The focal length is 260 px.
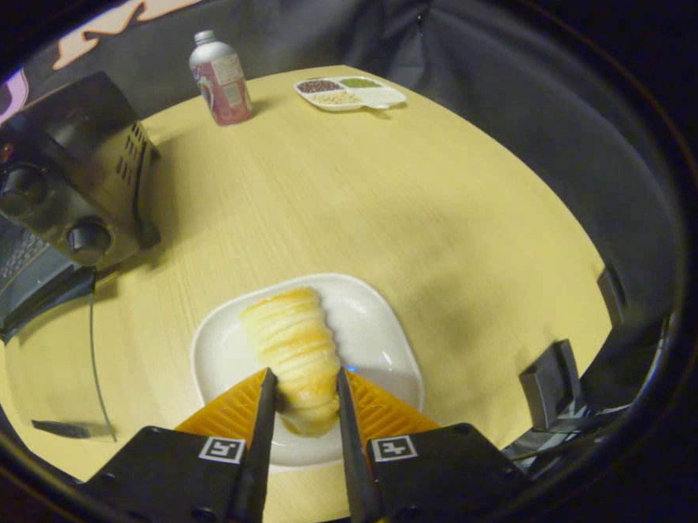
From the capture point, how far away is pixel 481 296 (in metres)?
0.185

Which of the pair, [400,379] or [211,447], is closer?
[211,447]

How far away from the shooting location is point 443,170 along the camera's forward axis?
0.857 feet

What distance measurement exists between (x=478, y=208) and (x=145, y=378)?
0.350 m

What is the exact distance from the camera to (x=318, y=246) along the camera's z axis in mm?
204

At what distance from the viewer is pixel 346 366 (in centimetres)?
15.2

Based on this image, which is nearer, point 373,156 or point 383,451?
point 383,451

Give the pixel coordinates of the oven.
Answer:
[43,201]

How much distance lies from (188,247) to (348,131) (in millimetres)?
247

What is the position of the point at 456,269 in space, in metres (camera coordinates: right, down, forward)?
(0.088, 0.006, 0.198)

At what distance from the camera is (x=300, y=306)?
15.4 centimetres

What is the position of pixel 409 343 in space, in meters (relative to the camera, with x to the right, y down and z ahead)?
(0.043, 0.062, 0.164)

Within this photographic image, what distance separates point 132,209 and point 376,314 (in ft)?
0.758

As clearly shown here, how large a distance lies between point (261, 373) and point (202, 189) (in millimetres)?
228

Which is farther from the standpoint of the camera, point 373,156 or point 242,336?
point 373,156

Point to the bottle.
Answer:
(221, 80)

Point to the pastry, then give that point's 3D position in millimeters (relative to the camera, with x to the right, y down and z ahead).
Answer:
(295, 351), at (-29, 58, 136)

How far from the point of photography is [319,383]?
0.126 metres

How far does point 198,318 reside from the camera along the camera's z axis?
0.546 ft

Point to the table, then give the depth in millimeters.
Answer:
(430, 217), 225 millimeters

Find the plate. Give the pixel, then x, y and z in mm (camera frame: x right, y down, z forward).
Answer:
[367,327], at (13, 50, 168)

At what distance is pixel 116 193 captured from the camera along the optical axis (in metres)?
0.140
